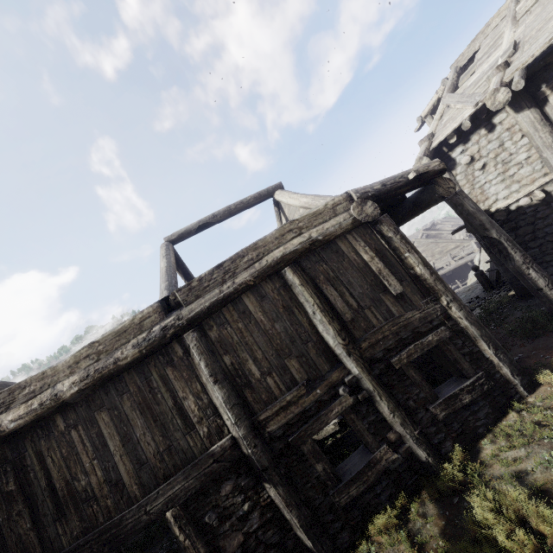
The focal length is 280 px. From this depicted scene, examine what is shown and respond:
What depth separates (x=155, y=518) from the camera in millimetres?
4688

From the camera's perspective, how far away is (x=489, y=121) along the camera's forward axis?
8211mm

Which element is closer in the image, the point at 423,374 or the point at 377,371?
the point at 377,371

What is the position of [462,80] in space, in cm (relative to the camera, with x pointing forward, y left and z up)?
(1047, -705, 741)

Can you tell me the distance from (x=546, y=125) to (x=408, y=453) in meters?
8.85

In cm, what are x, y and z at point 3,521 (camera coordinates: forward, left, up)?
(457, 452, -405)

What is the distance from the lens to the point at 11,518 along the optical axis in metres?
4.59

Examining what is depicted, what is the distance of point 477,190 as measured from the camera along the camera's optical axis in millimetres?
9188

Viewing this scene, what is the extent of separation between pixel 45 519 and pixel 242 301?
4.86 meters

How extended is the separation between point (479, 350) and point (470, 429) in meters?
1.55

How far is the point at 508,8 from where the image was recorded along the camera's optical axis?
9.75m

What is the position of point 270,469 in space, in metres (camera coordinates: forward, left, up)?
(4.86, 0.10, -3.39)

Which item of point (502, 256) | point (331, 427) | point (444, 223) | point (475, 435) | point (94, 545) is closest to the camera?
point (94, 545)

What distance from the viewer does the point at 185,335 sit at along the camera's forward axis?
5348mm

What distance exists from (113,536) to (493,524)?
19.0ft

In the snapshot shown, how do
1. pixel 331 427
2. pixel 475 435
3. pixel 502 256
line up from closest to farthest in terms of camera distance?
pixel 475 435, pixel 502 256, pixel 331 427

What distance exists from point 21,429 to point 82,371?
4.25 feet

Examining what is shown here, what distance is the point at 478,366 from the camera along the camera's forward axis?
5645 mm

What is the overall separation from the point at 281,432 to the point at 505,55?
11354mm

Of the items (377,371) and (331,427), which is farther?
(331,427)

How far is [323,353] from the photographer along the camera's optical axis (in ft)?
18.2

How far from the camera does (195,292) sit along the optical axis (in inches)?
221

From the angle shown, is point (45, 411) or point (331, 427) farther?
point (331, 427)
